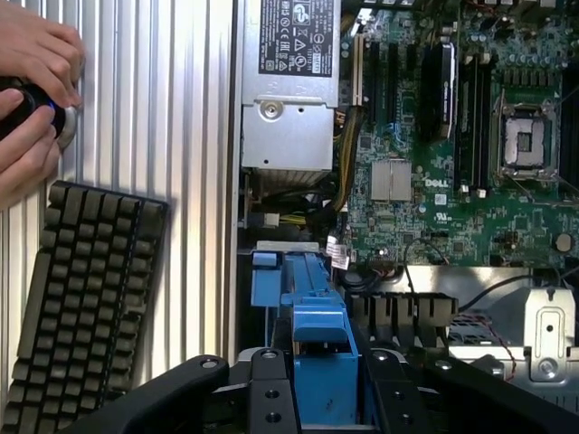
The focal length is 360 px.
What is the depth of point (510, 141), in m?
0.401
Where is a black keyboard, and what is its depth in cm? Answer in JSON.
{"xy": [101, 239], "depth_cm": 37.8}
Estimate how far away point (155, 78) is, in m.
0.410
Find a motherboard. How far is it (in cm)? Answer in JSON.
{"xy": [467, 160], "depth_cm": 37.9}
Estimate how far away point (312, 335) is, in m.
0.118
